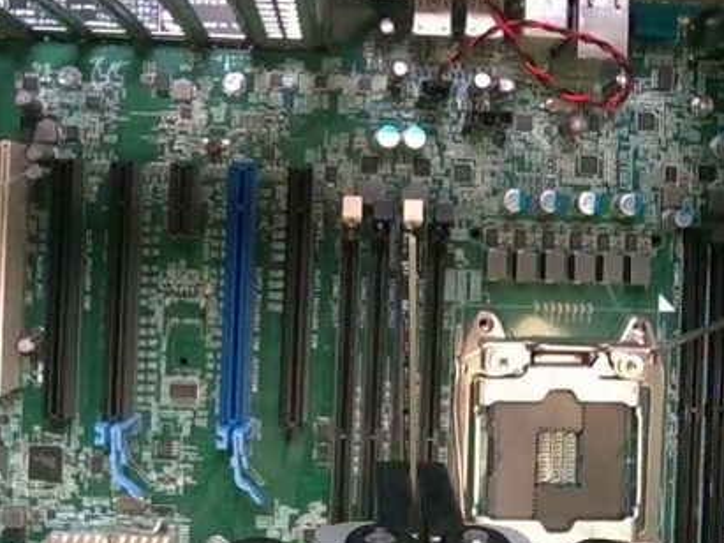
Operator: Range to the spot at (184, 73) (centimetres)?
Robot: It's about 24.5 centimetres away.
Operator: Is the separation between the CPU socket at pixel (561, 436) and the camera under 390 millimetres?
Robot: Yes.
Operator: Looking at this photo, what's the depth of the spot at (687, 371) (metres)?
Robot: That's 0.251 metres.
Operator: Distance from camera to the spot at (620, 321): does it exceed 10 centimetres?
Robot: Yes.
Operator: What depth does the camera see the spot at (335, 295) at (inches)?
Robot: 9.9 inches or so.
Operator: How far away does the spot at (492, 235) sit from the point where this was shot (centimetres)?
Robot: I'd estimate 25.2 centimetres.
